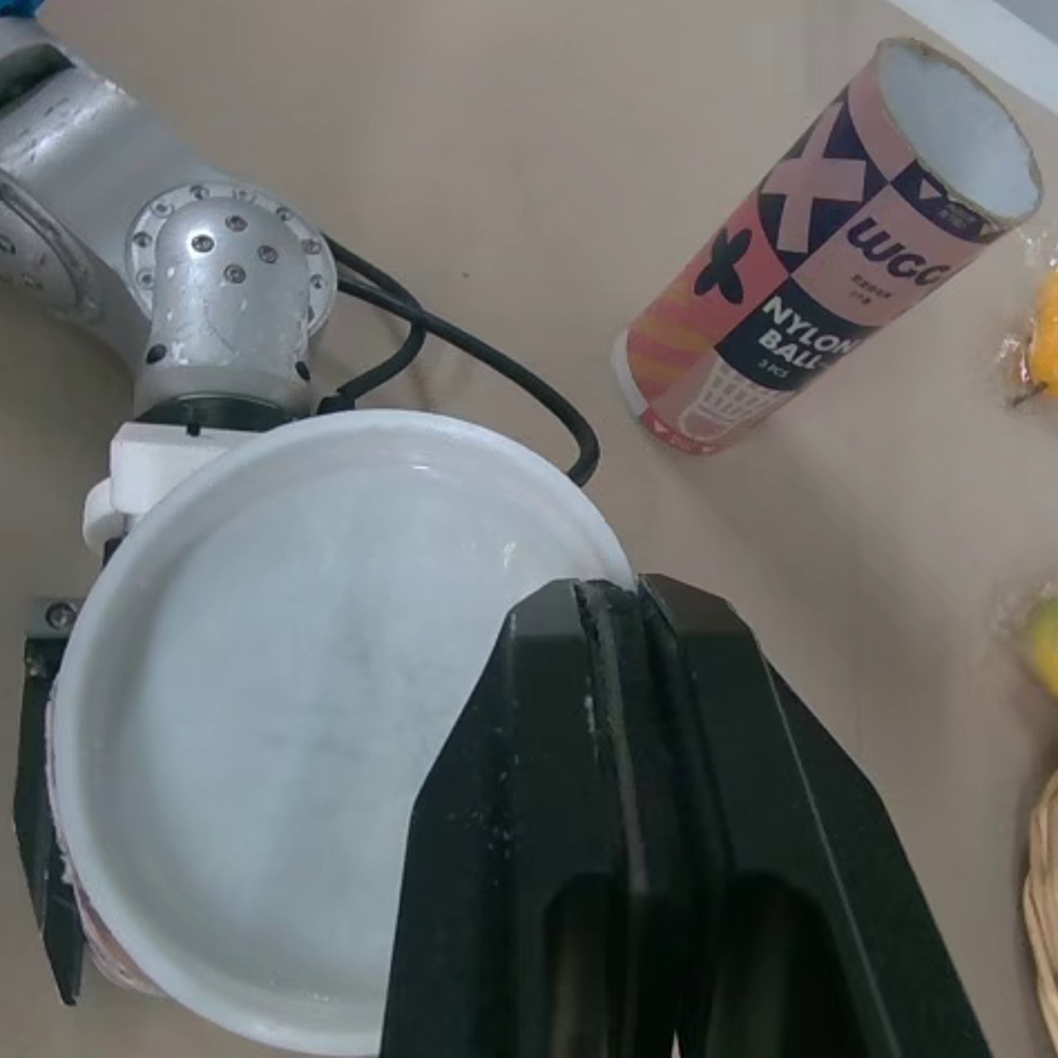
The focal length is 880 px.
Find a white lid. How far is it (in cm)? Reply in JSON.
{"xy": [282, 643], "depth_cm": 10.2}
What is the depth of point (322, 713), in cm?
10.2
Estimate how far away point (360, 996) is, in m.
0.091
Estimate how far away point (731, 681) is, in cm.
7.0
